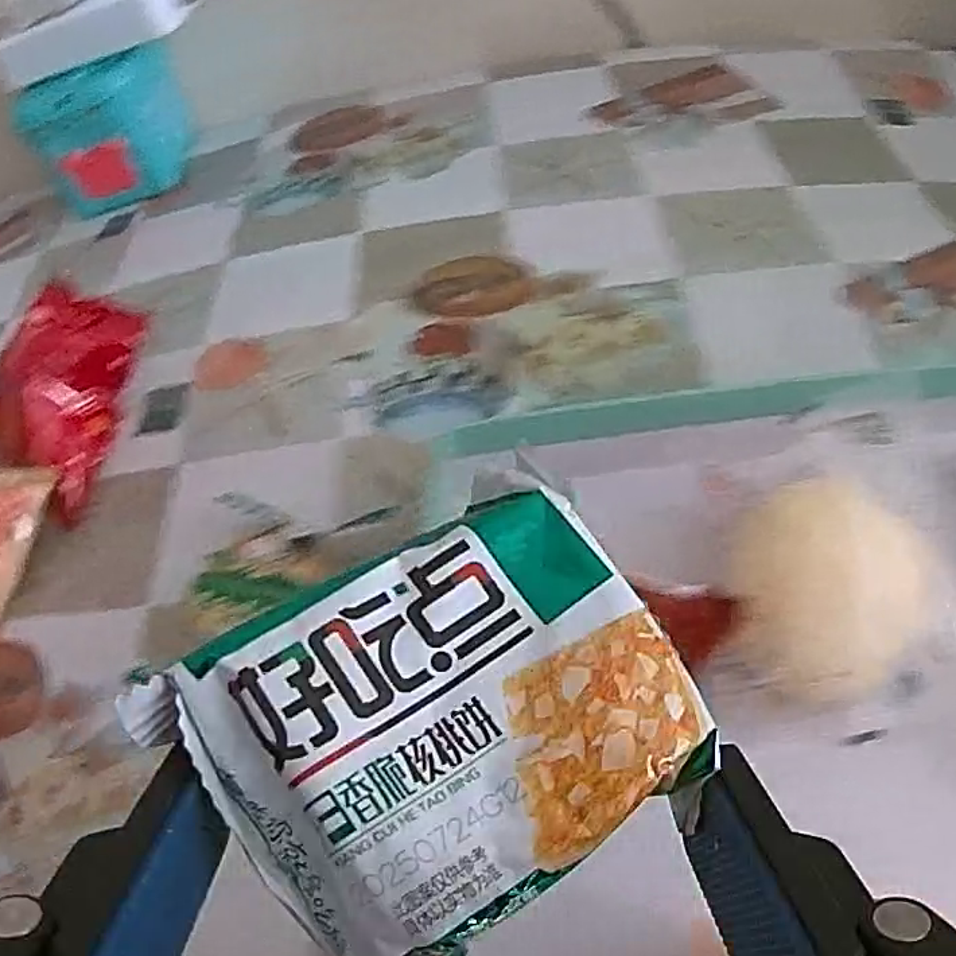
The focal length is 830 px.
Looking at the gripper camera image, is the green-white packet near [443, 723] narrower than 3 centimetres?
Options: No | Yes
No
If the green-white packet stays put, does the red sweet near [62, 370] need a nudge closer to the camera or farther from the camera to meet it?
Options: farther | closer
closer
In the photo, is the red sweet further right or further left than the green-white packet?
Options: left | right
left
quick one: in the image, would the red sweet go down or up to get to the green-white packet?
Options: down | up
down
